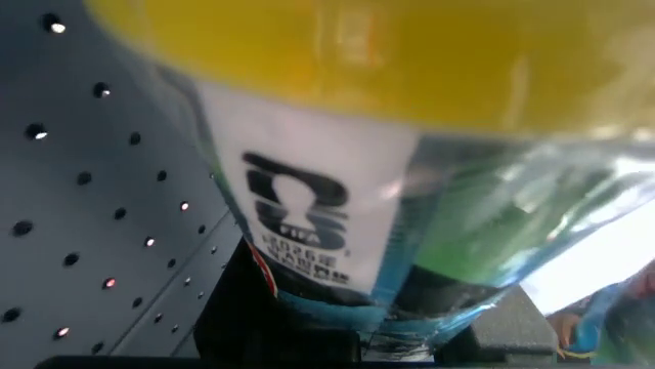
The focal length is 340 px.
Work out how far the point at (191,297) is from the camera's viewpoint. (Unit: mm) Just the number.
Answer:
216
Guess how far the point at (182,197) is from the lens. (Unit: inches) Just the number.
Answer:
7.0
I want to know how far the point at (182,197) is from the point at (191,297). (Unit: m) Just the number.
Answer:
0.076
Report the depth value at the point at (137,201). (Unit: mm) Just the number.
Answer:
153
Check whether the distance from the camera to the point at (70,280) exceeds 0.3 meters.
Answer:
no
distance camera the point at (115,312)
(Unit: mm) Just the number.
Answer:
163
